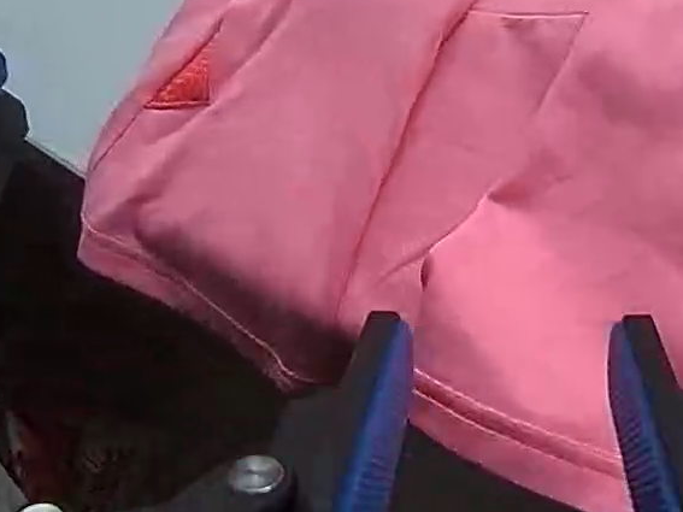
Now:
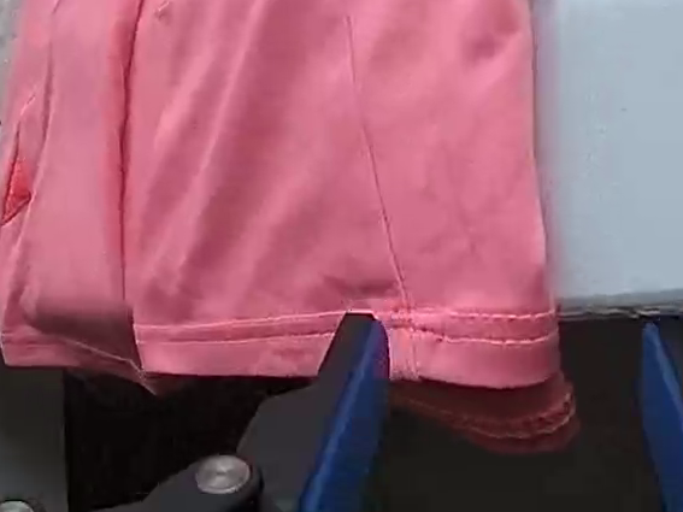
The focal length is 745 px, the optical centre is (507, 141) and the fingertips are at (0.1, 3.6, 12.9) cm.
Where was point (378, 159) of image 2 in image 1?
out of view
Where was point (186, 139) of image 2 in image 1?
[530, 194]
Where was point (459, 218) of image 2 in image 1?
out of view
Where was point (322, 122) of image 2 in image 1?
out of view
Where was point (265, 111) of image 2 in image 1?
out of view
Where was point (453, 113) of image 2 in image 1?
out of view
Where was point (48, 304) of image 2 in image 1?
[193, 243]
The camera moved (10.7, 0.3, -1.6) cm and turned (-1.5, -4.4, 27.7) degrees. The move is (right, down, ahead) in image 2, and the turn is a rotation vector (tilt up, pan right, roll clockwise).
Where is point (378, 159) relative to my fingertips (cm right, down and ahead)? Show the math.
In image 1: out of view, so can't triangulate
Depth ≈ 14.9 cm
Right of the camera = (x - centre x) × depth / focal length = (378 - 507) × 14.9 / 745 = -2.6 cm
Down from the camera = (y - centre y) × depth / focal length = (159 - 141) × 14.9 / 745 = 0.4 cm
From the fingertips = (right, down, depth) - fingertips = (-2.6, 0.4, 14.9) - (0.1, 3.6, 12.9) = (-2.7, -3.2, 2.0) cm
Is that point where the fingertips would close? no
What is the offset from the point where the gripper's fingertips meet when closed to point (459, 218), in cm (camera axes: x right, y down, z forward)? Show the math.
In image 1: out of view, so can't triangulate
Depth ≈ 13.5 cm
Right of the camera = (x - centre x) × depth / focal length = (459 - 507) × 13.5 / 745 = -0.9 cm
Down from the camera = (y - centre y) × depth / focal length = (218 - 141) × 13.5 / 745 = 1.4 cm
From the fingertips = (right, down, depth) - fingertips = (-0.9, 1.4, 13.5) - (0.1, 3.6, 12.9) = (-1.0, -2.2, 0.6) cm
Is that point where the fingertips would close? no
